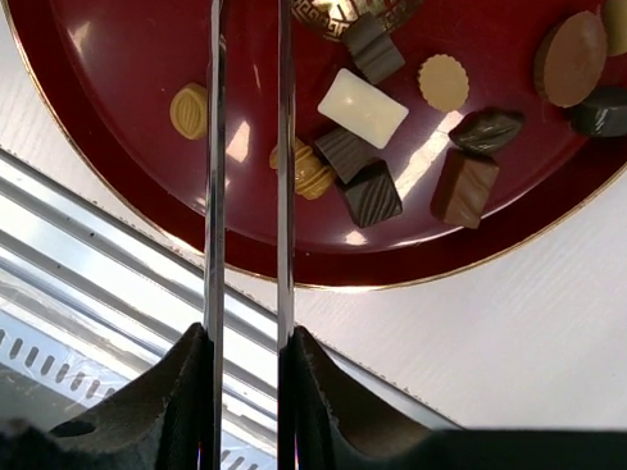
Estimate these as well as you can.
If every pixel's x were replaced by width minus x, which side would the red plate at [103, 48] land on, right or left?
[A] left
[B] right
B
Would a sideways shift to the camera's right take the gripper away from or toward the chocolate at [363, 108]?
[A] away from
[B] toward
B
